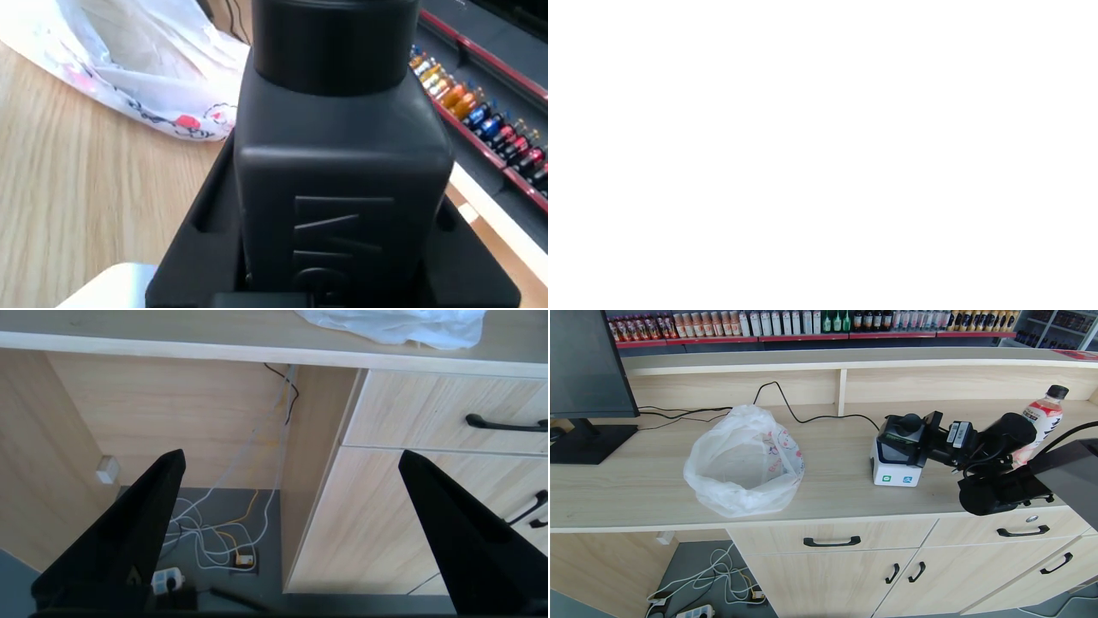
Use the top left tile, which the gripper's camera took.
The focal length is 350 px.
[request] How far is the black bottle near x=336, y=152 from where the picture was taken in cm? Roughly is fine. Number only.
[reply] 6
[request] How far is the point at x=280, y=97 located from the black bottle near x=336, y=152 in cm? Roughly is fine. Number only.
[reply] 2
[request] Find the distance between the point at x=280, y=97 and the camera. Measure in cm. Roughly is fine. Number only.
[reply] 7
